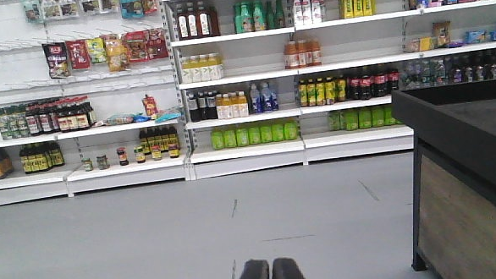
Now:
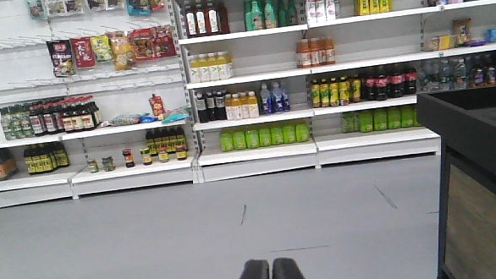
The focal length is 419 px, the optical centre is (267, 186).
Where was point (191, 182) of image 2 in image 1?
[184, 179]
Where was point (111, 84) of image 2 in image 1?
[105, 85]
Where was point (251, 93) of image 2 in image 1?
[241, 93]
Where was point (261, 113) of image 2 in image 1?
[250, 112]
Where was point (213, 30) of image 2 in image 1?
[204, 32]
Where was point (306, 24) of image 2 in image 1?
[293, 27]
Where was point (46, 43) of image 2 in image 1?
[42, 46]
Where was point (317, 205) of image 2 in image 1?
[305, 198]
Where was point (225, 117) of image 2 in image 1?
[216, 117]
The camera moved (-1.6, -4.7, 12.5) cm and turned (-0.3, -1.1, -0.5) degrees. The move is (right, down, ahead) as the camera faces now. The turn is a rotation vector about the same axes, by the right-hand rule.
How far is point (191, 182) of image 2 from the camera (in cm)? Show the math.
Same point in image 1: (184, 179)
Lens distortion: small
Corrected for the turn = (184, 179) rotated by (0.3, 1.1, 0.5) degrees = (192, 176)
Shift in y = 176 - 182 = -6 px, too small to triangulate
Estimated depth ≈ 312.7 cm
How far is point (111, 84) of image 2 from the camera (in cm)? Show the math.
Same point in image 1: (105, 85)
Lens distortion: small
Corrected for the turn = (105, 85) rotated by (0.3, 1.1, 0.5) degrees = (115, 82)
Shift in x = 115 - 111 = 4 px, too small to triangulate
Estimated depth ≈ 321.8 cm
